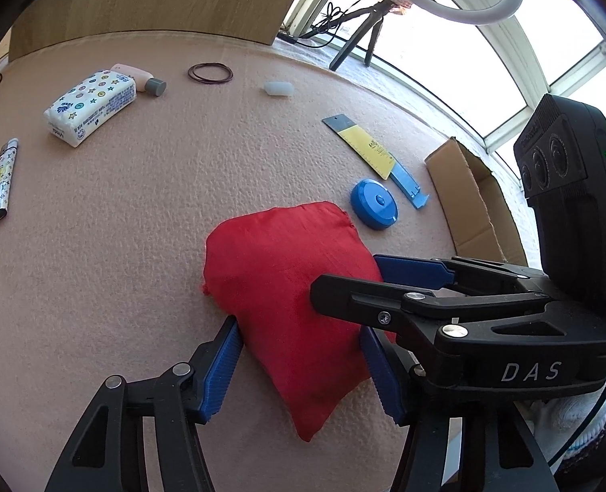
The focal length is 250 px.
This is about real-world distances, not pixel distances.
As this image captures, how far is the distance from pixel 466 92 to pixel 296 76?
0.690m

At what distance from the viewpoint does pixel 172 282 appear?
0.416 feet

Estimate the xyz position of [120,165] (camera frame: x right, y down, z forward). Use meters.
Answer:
(-0.130, -0.059, 0.135)

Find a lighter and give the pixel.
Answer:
[2, 182]

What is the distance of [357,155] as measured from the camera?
255 millimetres

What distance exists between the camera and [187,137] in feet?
0.555

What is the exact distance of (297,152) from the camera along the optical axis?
21.5cm

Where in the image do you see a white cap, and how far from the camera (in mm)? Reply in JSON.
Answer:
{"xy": [279, 89], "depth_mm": 235}

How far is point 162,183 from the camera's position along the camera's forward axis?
0.479ft

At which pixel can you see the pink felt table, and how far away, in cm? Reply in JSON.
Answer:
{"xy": [140, 230], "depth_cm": 12.8}

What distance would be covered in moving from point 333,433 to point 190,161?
216 millimetres

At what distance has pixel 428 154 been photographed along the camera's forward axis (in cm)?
36.2

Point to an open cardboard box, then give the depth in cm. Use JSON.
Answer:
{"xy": [470, 198], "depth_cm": 25.8}

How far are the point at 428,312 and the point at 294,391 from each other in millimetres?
73

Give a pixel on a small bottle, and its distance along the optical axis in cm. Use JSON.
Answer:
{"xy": [140, 78], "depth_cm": 15.3}

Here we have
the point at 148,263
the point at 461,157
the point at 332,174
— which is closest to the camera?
the point at 148,263

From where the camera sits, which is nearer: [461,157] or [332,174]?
[332,174]

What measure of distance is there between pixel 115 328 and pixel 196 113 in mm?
182

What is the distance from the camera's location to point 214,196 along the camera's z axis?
16.0 centimetres

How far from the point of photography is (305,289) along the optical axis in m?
0.114

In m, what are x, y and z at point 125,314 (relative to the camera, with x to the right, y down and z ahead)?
(-0.098, 0.037, 0.107)

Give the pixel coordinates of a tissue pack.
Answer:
(92,106)

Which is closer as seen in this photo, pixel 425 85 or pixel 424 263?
pixel 424 263
